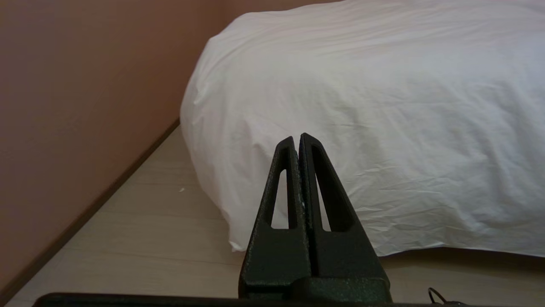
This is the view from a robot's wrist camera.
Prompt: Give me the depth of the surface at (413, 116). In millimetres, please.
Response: about 573 millimeters

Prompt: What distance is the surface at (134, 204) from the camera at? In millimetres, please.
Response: about 1190 millimeters

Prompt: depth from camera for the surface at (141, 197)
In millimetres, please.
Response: about 1231 millimeters

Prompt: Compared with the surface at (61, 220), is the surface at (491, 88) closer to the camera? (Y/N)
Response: Y

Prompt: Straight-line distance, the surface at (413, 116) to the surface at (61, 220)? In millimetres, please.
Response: about 1221 millimeters

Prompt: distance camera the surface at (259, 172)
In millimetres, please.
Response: about 634 millimeters

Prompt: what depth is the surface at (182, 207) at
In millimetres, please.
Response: about 1144 millimeters

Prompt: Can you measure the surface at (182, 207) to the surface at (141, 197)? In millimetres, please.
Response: about 230 millimeters

